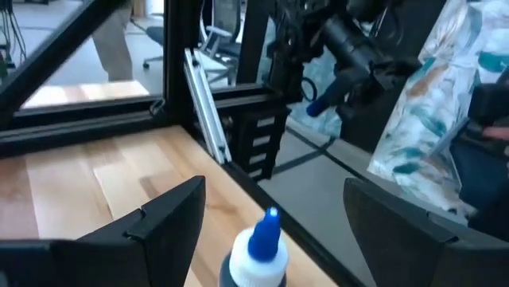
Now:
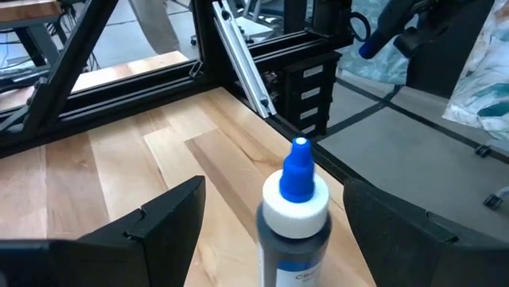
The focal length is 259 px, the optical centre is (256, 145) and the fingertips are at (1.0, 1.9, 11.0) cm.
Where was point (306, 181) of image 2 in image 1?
[272, 246]
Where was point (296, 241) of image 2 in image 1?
out of view
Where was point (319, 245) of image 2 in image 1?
out of view
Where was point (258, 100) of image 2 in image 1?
[215, 145]
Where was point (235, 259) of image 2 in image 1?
out of view
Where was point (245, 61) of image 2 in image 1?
[208, 108]
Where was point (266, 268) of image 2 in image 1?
out of view
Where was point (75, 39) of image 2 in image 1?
[38, 60]
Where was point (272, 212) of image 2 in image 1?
[238, 269]
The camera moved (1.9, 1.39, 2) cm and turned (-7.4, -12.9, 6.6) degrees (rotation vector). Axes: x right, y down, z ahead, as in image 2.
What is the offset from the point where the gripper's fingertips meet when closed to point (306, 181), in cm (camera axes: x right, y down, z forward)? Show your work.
Same point in image 1: (272, 246)
Lens distortion: small
Corrected for the turn = (272, 246) rotated by (7.4, 12.9, -6.6) degrees = (340, 207)
Shift in x = 340 - 306 = 34 px
Pixels from centre = 340 - 256 = 84 px
Depth = (focal length · move right - pixels from centre · move ahead) / shift = (259 · 1.9 - 84 · 2) / 34 = (492.1 - 168) / 34 = 324.1 / 34 = 9.5 cm
Right of the camera = (x - centre x) · depth / focal length = (306 - 256) · 9.5 / 259 = 1.8 cm
Down from the camera = (y - centre y) · depth / focal length = (181 - 145) · 9.5 / 259 = 1.3 cm
From the fingertips = (right, down, depth) - fingertips = (1.8, 1.3, 9.5) - (1.0, 1.9, 11.0) = (0.8, -0.6, -1.5) cm
Between the fingers? maybe
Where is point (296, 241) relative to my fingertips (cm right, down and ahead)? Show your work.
Same point in image 1: out of view, so can't triangulate
Depth ≈ 10.6 cm
Right of the camera = (x - centre x) · depth / focal length = (296 - 256) · 10.6 / 259 = 1.6 cm
Down from the camera = (y - centre y) · depth / focal length = (241 - 145) · 10.6 / 259 = 3.9 cm
From the fingertips = (right, down, depth) - fingertips = (1.6, 3.9, 10.6) - (1.0, 1.9, 11.0) = (0.6, 2.0, -0.4) cm
Between the fingers? maybe
